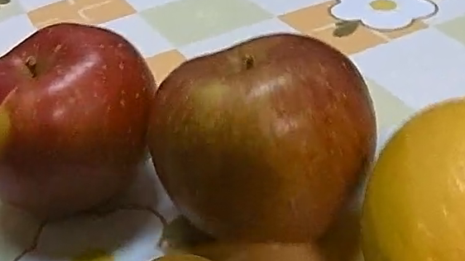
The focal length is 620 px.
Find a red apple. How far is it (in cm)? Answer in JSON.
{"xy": [52, 117], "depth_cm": 17.6}
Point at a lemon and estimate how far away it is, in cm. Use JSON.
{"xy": [462, 230], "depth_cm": 12.2}
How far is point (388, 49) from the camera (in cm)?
26.7
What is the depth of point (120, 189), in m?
0.201
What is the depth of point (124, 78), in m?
0.185
